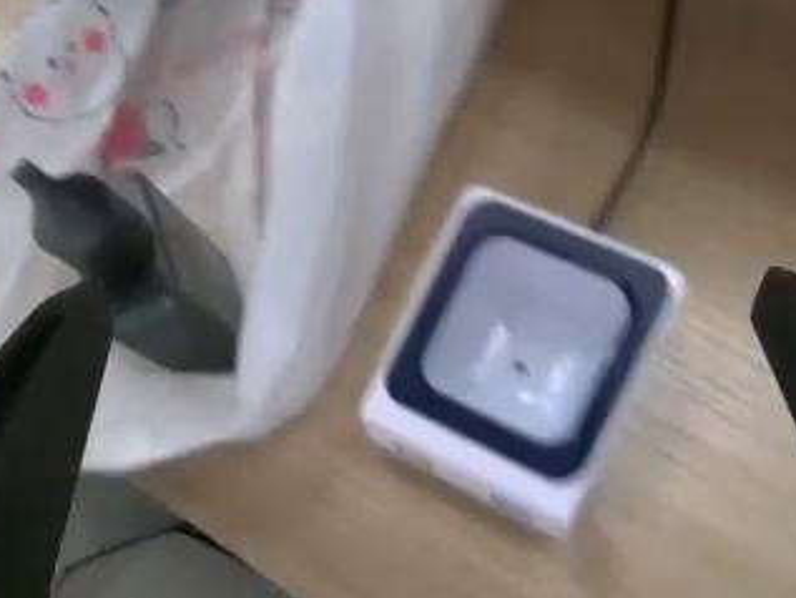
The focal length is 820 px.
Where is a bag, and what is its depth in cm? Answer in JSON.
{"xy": [247, 46], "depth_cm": 42.7}
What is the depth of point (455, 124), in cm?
40.4
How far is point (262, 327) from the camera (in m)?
0.324
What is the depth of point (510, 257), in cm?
31.2
